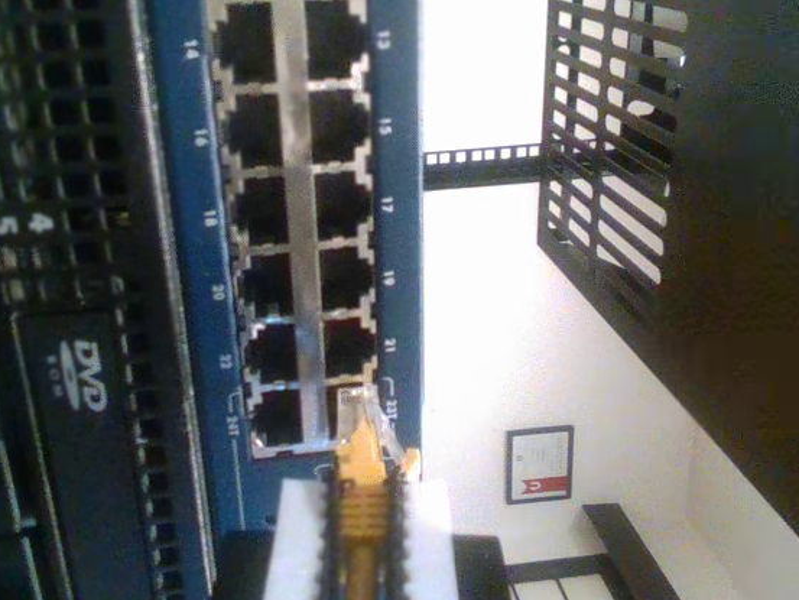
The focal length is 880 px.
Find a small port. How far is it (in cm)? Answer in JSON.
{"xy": [338, 117], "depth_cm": 15.0}
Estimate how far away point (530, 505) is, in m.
3.624
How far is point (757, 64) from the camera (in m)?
0.316
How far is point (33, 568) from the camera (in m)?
0.165
